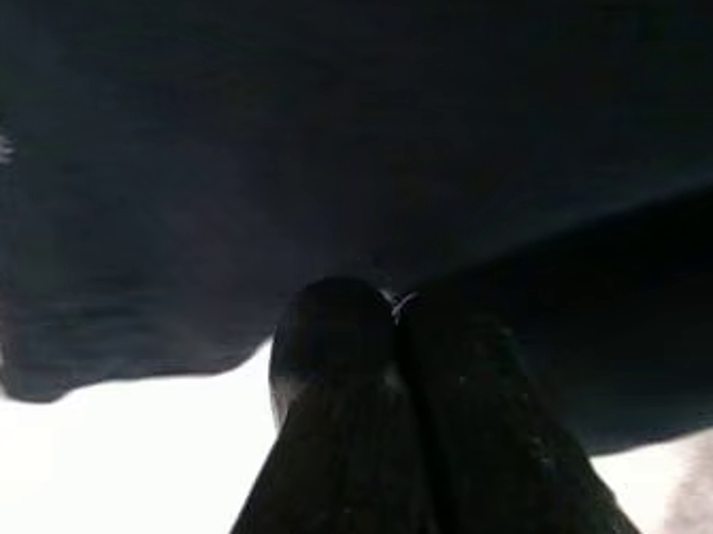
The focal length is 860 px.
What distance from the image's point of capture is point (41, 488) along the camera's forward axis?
63.1 centimetres

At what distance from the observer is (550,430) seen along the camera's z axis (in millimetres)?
68

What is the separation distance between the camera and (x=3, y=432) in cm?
62.5

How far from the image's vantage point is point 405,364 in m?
0.08

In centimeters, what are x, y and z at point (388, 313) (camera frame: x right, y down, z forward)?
(0.3, 0.5, 8.6)

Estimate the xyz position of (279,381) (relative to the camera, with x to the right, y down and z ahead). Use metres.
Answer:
(-0.007, 0.011, 0.080)

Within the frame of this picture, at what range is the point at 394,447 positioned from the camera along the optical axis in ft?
0.22

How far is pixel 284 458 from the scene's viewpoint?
66mm

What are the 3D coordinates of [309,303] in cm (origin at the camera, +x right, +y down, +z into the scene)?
(-0.5, 0.4, 8.8)

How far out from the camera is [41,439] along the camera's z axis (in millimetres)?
635

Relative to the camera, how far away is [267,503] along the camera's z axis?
0.202 feet

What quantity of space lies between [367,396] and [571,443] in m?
0.02

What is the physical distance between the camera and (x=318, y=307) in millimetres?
86
